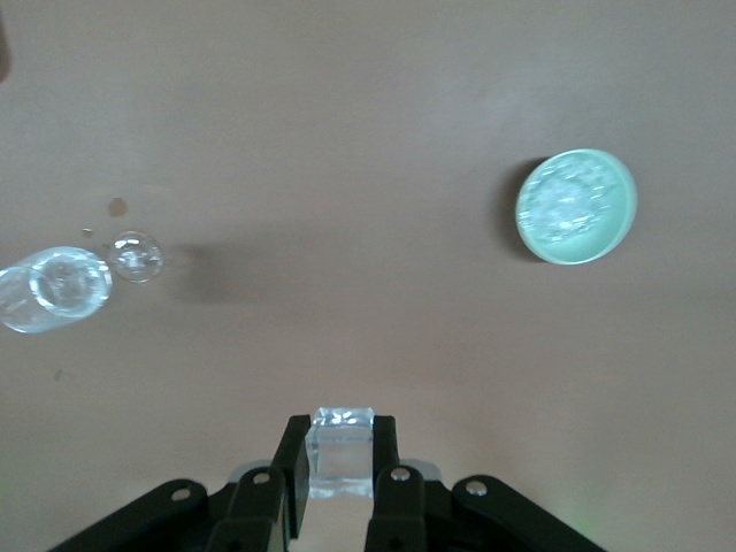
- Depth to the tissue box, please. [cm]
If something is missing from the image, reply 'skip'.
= skip
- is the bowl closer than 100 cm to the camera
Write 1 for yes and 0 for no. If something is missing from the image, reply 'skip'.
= 1
